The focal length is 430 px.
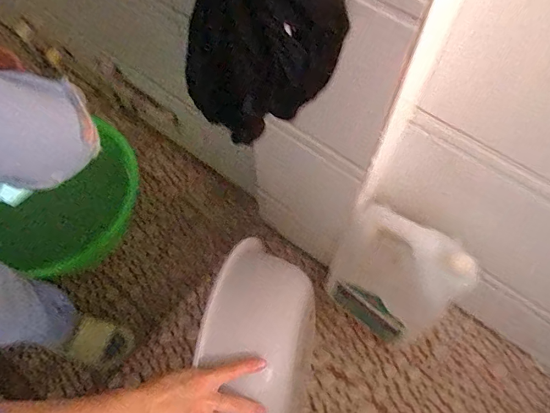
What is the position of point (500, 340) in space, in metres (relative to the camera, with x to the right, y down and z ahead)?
(0.529, 0.313, 1.009)

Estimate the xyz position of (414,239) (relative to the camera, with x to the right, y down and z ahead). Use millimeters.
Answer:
(245, 58, 756)

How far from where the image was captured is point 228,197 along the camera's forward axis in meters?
1.32

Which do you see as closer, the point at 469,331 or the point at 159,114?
the point at 469,331

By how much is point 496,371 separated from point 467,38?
0.77 meters

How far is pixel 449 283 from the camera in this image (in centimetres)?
74.5

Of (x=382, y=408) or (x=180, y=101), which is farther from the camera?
(x=180, y=101)

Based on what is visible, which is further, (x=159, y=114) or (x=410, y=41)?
(x=159, y=114)

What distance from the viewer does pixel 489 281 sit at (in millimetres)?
880

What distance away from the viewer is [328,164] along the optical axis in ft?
2.34

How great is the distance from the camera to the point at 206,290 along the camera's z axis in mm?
1130

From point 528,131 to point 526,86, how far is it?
2.56 inches

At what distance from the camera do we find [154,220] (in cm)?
130.7

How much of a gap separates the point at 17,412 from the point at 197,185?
1.00m

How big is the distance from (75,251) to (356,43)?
104.2 cm

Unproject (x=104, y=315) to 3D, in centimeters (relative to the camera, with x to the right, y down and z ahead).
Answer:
(-45.7, 29.2, 115.0)

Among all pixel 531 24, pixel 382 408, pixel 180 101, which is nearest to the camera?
pixel 531 24

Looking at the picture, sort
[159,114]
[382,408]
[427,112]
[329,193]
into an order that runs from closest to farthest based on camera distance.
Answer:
[427,112], [329,193], [382,408], [159,114]

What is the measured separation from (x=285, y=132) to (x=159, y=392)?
0.44 meters

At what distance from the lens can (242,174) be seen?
47.47 inches

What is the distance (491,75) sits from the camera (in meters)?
0.57

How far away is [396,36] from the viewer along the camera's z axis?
435mm

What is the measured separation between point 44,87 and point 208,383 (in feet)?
1.55
